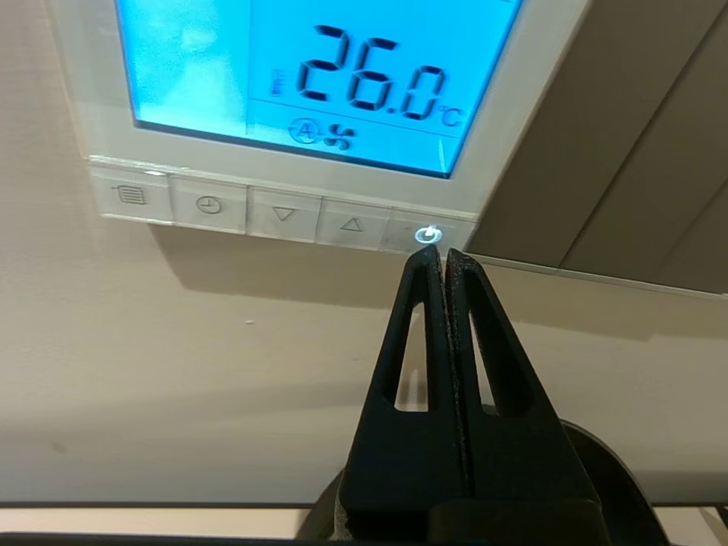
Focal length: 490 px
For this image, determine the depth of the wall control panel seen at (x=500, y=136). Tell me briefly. The depth is 3.9 in.
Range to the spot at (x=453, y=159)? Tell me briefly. Around 4.1 in.
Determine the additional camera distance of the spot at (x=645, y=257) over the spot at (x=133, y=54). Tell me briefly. Depth difference is 1.6 in.
